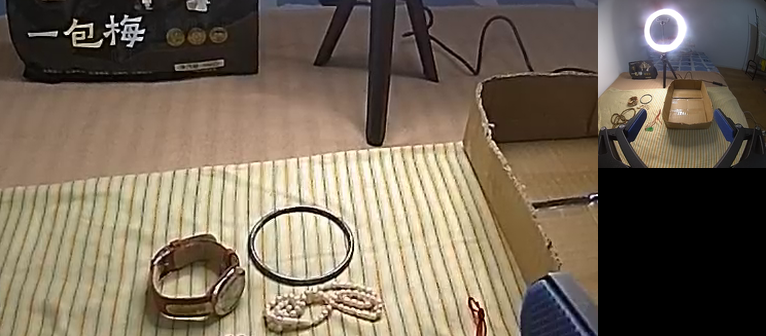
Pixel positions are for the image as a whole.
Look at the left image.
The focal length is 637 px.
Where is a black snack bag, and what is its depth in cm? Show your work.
Pixel: (133, 0)
Endpoints: (4, 2), (259, 0)
Size in pixels = √((259 − 4)² + (2 − 0)²) = 255 px
Actual size ≈ 23.4 cm
Depth = focal length × actual size ÷ size in pixels = 637 × 23.4 ÷ 255 = 58.5 cm
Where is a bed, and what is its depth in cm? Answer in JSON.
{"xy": [148, 113], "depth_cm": 55.0}
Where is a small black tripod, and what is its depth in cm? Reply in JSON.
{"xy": [380, 21], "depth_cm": 50.4}
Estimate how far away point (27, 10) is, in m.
0.556
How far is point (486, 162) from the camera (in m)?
0.423
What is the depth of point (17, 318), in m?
0.359
